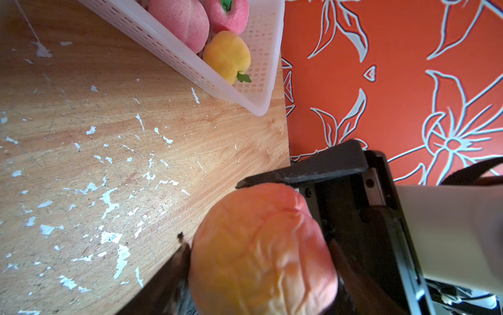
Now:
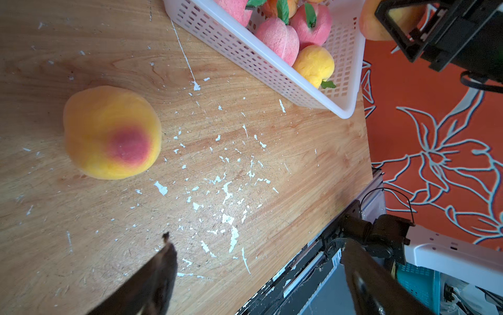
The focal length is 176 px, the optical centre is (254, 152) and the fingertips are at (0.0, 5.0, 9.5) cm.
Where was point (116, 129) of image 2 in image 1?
out of view
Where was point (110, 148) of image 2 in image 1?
out of view
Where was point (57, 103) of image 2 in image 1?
out of view
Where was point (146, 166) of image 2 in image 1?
out of view
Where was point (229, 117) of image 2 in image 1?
[111, 102]
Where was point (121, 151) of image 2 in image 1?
out of view
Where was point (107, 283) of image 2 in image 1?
out of view
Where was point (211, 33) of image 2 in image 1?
out of view
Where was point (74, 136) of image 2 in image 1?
out of view
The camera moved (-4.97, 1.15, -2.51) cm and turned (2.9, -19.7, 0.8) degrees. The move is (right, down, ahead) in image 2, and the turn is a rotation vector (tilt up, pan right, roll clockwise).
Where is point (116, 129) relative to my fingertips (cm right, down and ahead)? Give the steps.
Same point in image 1: out of view, so can't triangulate
Estimated depth ≈ 14.1 cm
Right of the camera = (x − centre x) × depth ÷ focal length = (116 − 254) × 14.1 ÷ 176 = -11.1 cm
Down from the camera = (y − centre y) × depth ÷ focal length = (129 − 152) × 14.1 ÷ 176 = -1.8 cm
Offset = (right, down, depth) − fingertips = (-11.1, -1.8, 14.1) − (0.0, 5.0, 9.5) = (-11.1, -6.8, 4.6) cm
Between the fingers? no
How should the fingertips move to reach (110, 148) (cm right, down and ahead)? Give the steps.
Same point in image 1: out of view, so can't triangulate
Estimated depth ≈ 14.1 cm
Right of the camera = (x − centre x) × depth ÷ focal length = (110 − 254) × 14.1 ÷ 176 = -11.5 cm
Down from the camera = (y − centre y) × depth ÷ focal length = (148 − 152) × 14.1 ÷ 176 = -0.3 cm
Offset = (right, down, depth) − fingertips = (-11.5, -0.3, 14.1) − (0.0, 5.0, 9.5) = (-11.5, -5.3, 4.6) cm
Between the fingers? no
